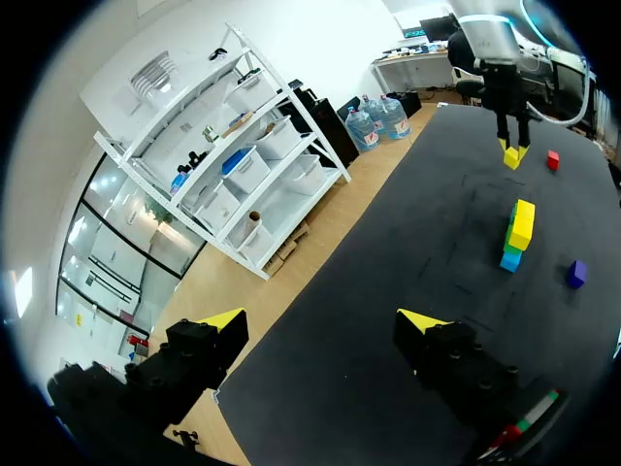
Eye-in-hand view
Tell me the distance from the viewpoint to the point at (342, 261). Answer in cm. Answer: 40.4 cm.
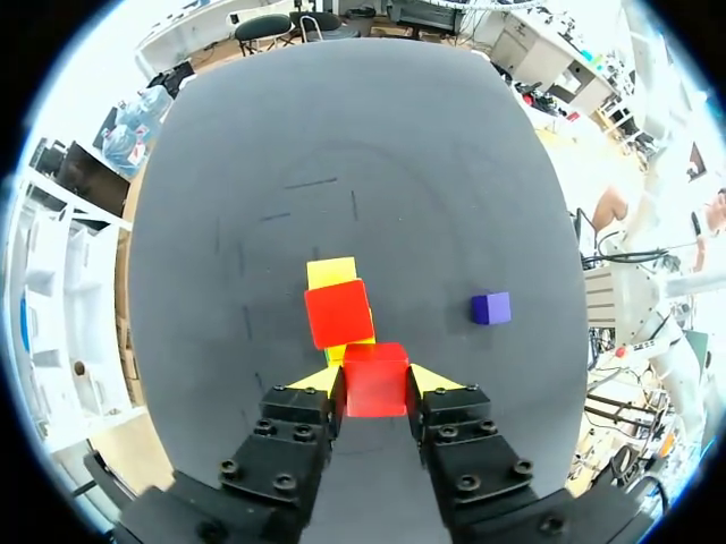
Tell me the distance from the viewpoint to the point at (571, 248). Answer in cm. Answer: 27.2 cm.
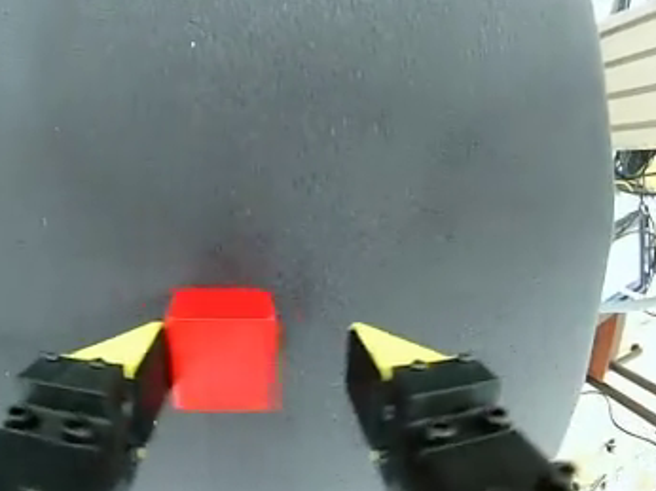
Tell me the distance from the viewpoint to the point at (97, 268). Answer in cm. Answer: 11.9 cm.
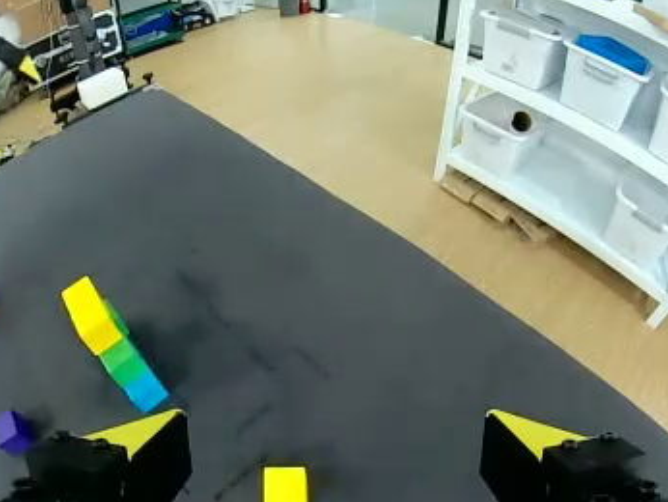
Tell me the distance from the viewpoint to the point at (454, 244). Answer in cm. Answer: 146.6 cm.
